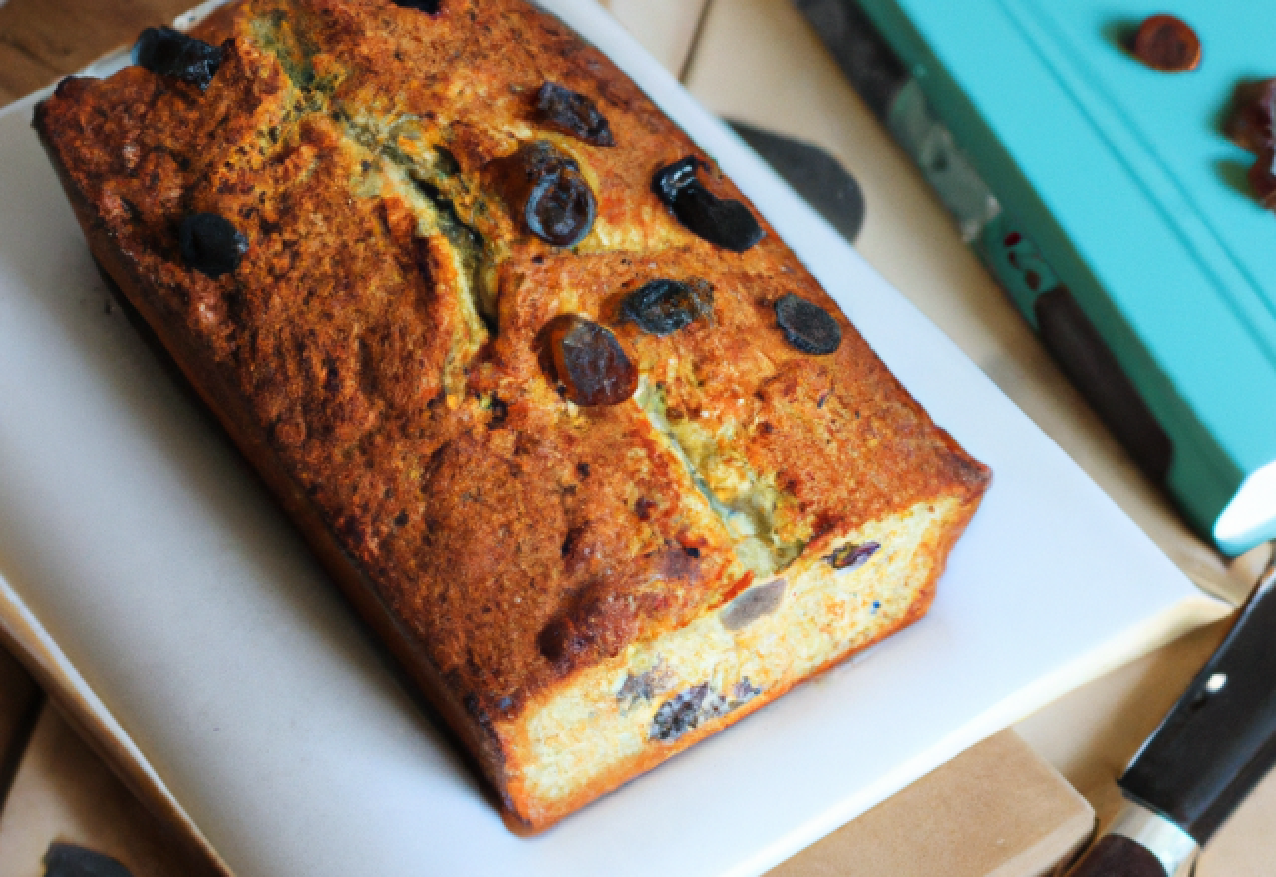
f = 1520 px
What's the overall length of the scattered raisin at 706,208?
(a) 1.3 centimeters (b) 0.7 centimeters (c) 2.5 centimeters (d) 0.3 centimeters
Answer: c
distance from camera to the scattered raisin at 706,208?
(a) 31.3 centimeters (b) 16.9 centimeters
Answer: a
